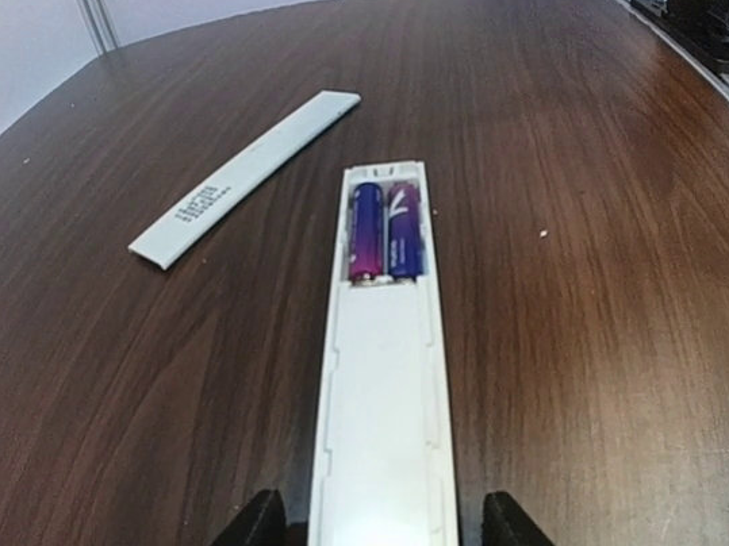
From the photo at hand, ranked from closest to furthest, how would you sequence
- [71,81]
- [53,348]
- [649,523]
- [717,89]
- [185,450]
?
[649,523] → [185,450] → [53,348] → [717,89] → [71,81]

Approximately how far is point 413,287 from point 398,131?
128 millimetres

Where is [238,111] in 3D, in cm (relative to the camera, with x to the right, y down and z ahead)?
(-8.1, -10.4, 27.4)

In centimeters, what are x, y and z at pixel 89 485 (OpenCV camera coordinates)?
(-8.6, 6.5, 11.3)

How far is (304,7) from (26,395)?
496mm

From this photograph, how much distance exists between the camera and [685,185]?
166mm

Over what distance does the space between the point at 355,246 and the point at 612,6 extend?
448 millimetres

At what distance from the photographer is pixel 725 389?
10.3cm

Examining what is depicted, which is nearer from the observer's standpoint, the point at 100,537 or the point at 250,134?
the point at 100,537

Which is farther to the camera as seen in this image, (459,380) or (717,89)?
(717,89)

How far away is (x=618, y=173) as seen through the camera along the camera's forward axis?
0.580ft

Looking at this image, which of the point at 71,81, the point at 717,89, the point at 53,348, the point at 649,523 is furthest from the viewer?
the point at 71,81

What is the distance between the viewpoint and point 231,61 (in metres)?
0.361

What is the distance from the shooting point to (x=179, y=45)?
460 millimetres

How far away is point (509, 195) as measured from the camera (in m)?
0.176

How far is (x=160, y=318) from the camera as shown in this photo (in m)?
0.158

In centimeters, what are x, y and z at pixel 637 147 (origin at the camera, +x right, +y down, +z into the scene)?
(13.2, -6.1, 18.9)

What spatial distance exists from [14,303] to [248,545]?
0.190 meters

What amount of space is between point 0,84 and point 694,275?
0.685 metres

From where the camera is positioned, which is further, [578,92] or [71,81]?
[71,81]

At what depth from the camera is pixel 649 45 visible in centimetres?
28.9

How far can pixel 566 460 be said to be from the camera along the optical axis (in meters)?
0.102

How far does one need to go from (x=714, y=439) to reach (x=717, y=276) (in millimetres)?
66
